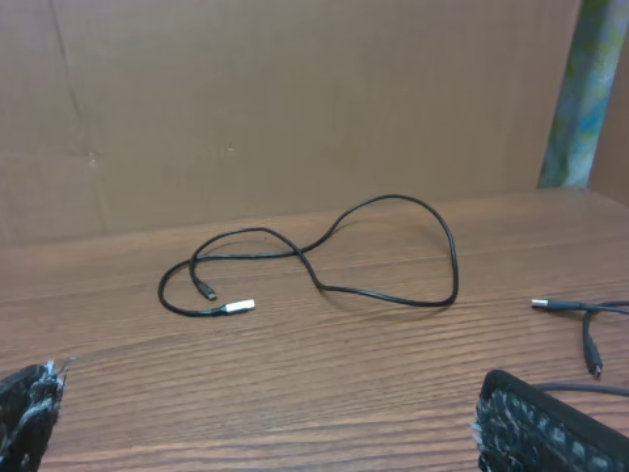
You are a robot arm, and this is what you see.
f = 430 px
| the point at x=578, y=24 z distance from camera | 615 mm |
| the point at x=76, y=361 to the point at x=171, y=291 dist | 123 mm |
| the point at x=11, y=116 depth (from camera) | 513 mm |
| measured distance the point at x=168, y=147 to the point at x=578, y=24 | 589 mm |
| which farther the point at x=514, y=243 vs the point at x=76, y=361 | the point at x=514, y=243 |
